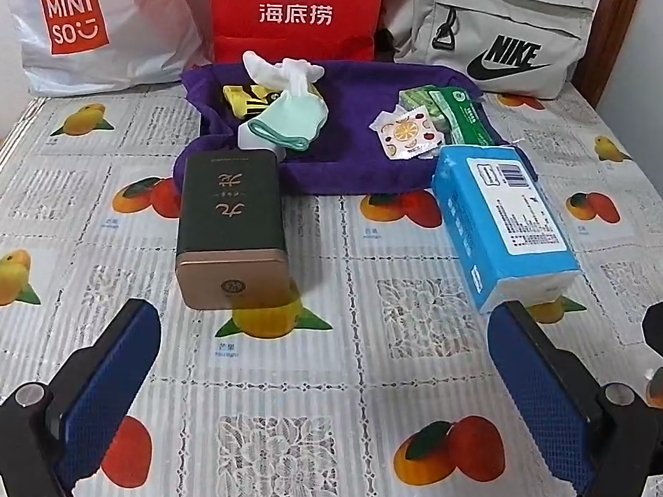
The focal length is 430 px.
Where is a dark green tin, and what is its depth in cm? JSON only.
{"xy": [231, 227], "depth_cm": 30.5}
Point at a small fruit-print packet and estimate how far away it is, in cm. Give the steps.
Position in the image: (405, 136)
Endpoints: (382, 146), (430, 118)
Apparent size = √((430 − 382)² + (146 − 118)²) = 56 px
Real size ≈ 6.6 cm
Distance from the camera = focal length × real size / apparent size = 430 × 6.6 / 56 = 50.7 cm
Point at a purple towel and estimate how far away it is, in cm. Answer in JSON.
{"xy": [359, 147], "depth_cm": 48.0}
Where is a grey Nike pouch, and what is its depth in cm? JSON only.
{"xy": [492, 28], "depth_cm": 55.4}
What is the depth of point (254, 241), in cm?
29.9
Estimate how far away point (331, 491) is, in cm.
22.8
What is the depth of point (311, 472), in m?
0.237
